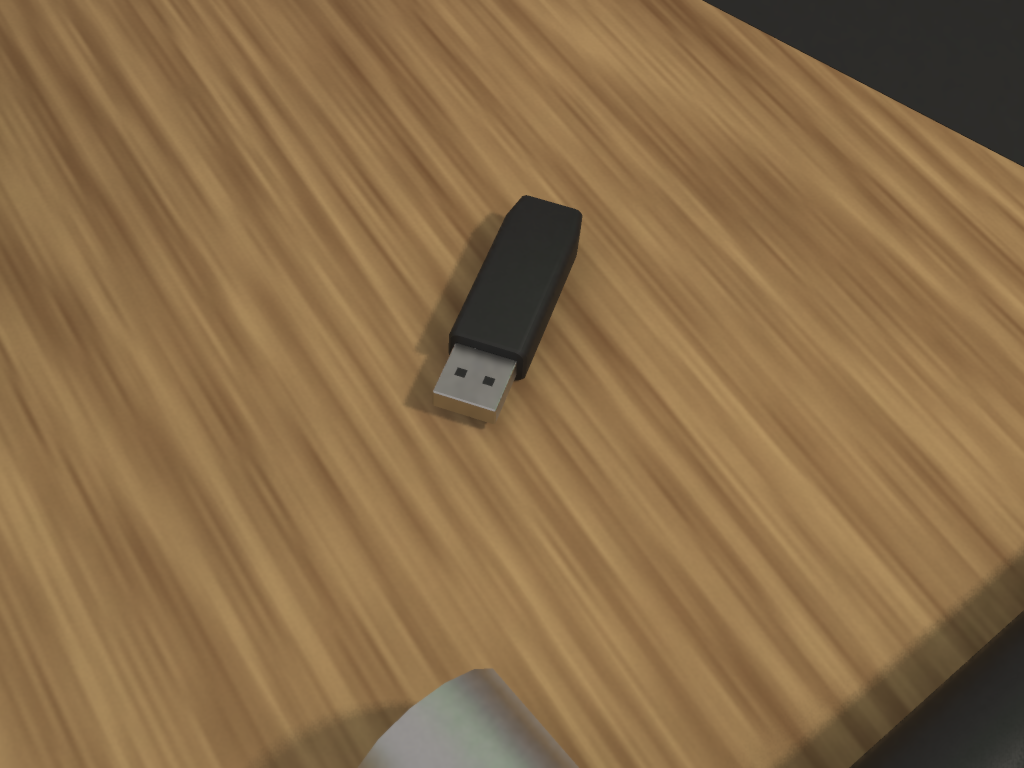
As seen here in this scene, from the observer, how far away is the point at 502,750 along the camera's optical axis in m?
0.190

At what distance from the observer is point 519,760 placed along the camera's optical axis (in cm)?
19.0

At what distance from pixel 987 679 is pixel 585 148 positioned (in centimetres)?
14.1

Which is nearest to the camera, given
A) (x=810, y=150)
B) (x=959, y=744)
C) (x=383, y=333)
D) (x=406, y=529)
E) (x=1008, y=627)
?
(x=959, y=744)

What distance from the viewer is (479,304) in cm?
25.8

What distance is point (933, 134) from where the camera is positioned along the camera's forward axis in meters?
0.304

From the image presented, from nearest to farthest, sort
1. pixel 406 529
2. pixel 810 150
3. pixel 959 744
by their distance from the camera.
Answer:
pixel 959 744
pixel 406 529
pixel 810 150

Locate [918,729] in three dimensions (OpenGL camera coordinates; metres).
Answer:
(0.058, -0.049, -0.200)

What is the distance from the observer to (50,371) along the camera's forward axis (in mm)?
256

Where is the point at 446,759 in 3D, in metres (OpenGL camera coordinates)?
(-0.009, -0.051, -0.189)

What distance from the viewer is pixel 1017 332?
0.272 meters

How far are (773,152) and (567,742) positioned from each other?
0.458 ft

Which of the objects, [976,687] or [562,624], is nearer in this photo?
[976,687]

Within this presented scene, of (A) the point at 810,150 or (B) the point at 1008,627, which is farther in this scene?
(A) the point at 810,150

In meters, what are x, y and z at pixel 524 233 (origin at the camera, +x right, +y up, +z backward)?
(0.002, 0.029, -0.269)

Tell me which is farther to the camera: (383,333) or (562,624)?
(383,333)

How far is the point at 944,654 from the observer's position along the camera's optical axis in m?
0.231

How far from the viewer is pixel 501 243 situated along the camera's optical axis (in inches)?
10.52

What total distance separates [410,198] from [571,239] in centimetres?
3.7

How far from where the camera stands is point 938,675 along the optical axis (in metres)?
0.229

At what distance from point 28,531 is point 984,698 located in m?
0.154
